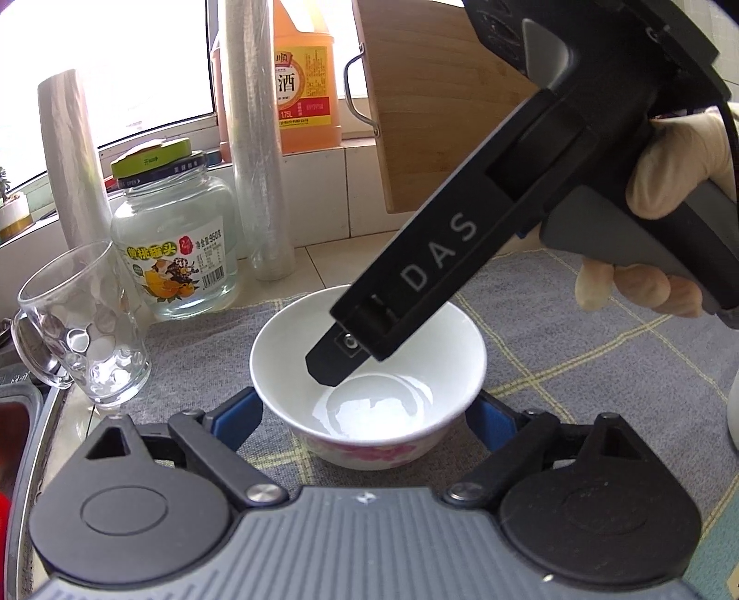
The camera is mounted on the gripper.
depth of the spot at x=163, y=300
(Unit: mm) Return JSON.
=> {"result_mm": 253}
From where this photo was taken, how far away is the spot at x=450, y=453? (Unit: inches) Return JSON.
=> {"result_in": 6.2}
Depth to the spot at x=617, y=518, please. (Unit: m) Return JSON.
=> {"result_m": 0.041}
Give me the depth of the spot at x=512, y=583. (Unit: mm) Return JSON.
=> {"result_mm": 35}
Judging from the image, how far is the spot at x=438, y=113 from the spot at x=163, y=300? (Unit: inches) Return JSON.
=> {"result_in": 12.2}
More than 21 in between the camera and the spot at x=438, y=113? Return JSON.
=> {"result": false}
